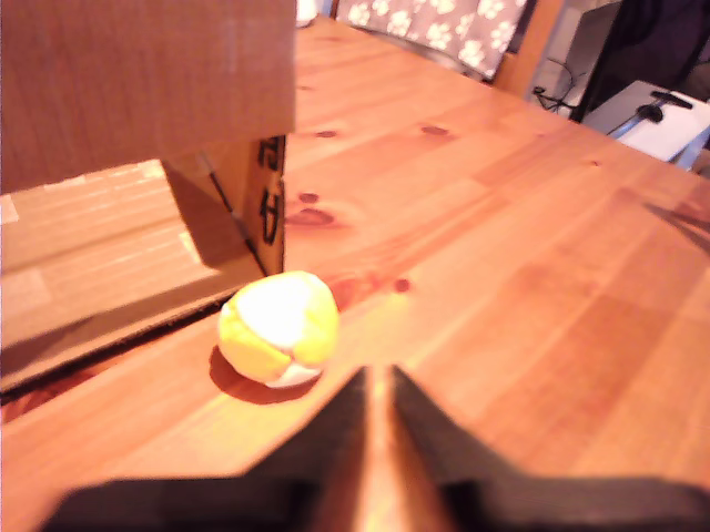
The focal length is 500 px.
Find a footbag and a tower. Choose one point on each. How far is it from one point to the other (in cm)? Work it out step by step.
Footbag: pixel (279, 328), depth ≈ 22.0 cm
Tower: pixel (145, 78), depth ≈ 18.0 cm
Gap across the image ≈ 10.3 cm
Depth gap = 22.0 − 18.0 = 4.0 cm
Straight-line distance = √(gap across the image² + depth gap²) = √(10.3² + 4.0²) = 11.0 cm
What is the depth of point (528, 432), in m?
0.243
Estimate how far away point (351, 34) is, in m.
0.678
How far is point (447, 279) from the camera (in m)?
0.322
